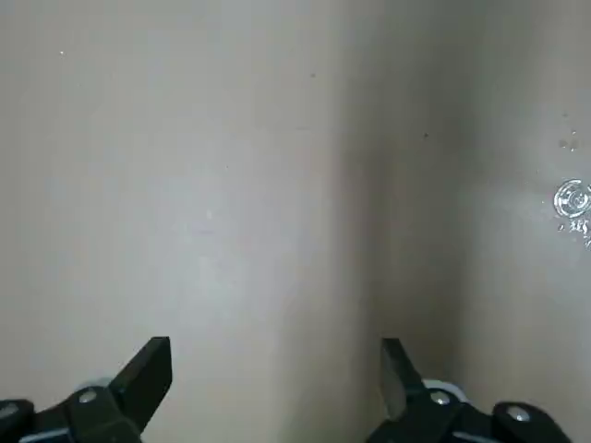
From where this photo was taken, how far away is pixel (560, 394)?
62.7cm
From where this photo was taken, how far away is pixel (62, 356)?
60.8cm
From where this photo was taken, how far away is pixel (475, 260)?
57.6cm
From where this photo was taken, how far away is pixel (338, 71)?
51.6cm
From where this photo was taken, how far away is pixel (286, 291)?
58.5cm
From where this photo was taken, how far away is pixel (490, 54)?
51.2cm
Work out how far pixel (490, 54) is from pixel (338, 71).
22.1cm
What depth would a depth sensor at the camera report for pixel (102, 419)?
8.7cm
